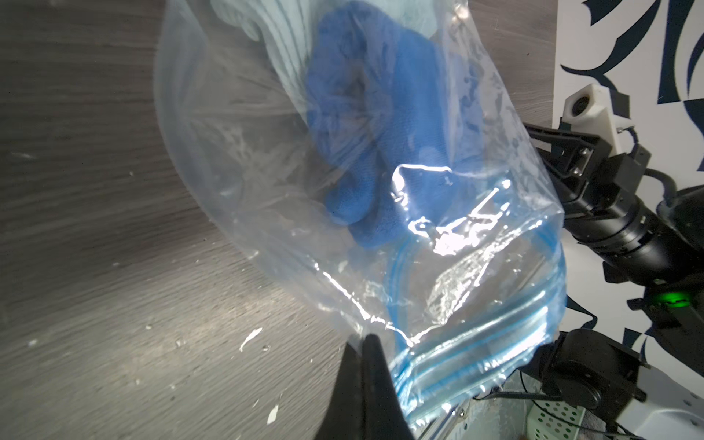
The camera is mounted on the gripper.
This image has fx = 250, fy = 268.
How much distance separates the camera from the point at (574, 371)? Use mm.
About 299 millimetres
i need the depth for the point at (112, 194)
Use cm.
About 11.0 centimetres
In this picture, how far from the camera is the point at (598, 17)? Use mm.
About 443 millimetres
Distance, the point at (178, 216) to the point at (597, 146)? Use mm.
About 306 millimetres
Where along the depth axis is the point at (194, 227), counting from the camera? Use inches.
About 5.2 inches
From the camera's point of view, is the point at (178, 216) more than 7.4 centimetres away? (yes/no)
Yes
